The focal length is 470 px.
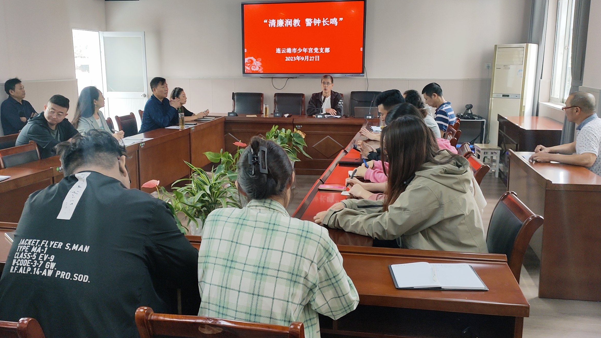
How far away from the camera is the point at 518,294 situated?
52.3 inches

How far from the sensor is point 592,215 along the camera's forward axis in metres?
2.58

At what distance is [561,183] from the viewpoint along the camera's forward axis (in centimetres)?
257

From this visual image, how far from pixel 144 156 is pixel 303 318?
3.31m

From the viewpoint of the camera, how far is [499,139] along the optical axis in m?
6.02

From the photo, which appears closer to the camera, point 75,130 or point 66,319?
point 66,319

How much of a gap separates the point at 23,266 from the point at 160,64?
22.1 ft

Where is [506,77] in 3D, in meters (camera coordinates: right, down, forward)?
(2.71, -1.20, 6.24)

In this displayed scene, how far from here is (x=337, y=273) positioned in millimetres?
1156

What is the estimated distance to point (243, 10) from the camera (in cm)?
692

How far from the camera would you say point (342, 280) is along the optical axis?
3.82 ft

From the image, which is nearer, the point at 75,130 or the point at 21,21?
the point at 75,130

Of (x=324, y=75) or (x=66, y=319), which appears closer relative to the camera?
(x=66, y=319)

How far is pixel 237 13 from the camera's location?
7132mm

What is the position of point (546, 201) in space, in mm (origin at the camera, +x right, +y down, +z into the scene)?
(1353, 176, 2626)

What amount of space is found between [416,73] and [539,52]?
5.23 ft

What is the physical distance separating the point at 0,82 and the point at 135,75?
226 centimetres

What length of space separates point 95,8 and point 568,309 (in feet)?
24.2

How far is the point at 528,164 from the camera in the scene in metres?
3.01

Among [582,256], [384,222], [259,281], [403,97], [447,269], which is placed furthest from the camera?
[403,97]

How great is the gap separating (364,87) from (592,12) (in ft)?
10.6

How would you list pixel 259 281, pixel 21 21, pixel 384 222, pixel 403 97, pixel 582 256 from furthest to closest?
pixel 21 21 → pixel 403 97 → pixel 582 256 → pixel 384 222 → pixel 259 281

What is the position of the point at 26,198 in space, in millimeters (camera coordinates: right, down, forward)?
(-1673, 180, 2839)
